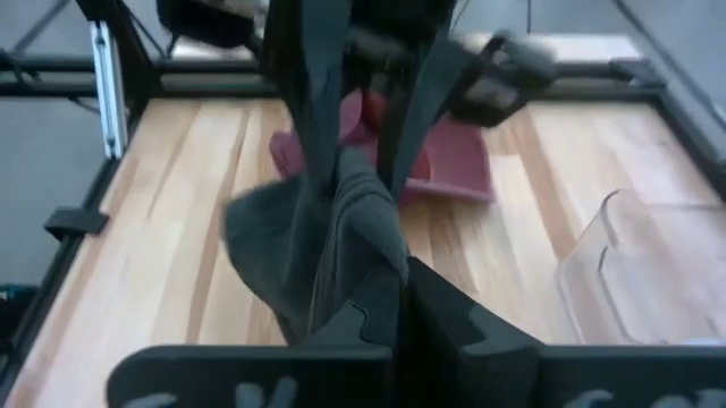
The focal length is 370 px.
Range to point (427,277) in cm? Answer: Around 8.9 cm.
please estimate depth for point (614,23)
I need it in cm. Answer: Around 232.4 cm.
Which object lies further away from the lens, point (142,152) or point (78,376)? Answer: Point (142,152).
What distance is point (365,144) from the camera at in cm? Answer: Around 45.1 cm.
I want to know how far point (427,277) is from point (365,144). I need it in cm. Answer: Around 37.4 cm.
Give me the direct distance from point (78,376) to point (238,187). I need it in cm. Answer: Around 22.4 cm.
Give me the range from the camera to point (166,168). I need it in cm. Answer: Around 43.8 cm.
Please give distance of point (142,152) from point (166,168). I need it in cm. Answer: Around 4.4 cm.
